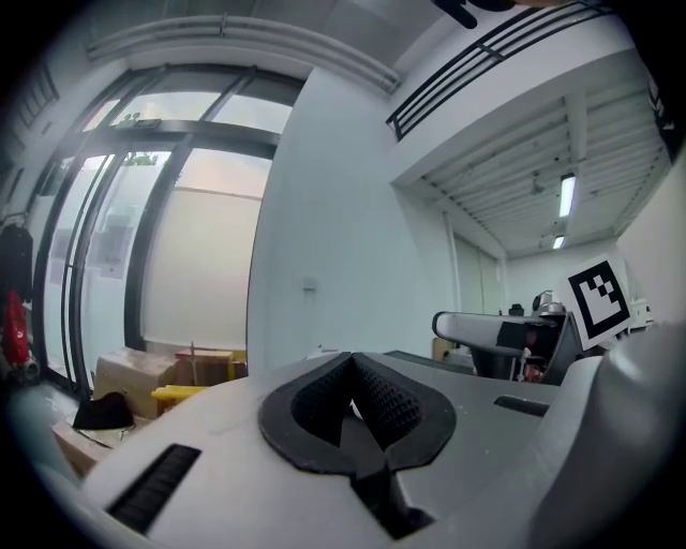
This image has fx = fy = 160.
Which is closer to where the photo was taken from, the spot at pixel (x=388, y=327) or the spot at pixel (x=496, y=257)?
Going with the spot at pixel (x=388, y=327).
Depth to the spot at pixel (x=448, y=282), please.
Roughly 195 centimetres from the viewpoint.
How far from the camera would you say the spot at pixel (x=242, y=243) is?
The camera is 118 centimetres from the spot at pixel (x=242, y=243).
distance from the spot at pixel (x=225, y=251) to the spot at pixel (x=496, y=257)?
roughly 630 centimetres
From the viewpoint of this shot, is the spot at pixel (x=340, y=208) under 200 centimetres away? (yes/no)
yes
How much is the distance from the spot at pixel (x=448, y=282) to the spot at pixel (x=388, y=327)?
I'd say 120 centimetres.
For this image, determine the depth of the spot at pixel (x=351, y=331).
The spot at pixel (x=351, y=331) sits about 116 centimetres away.
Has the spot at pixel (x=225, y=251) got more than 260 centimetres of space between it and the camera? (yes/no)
no
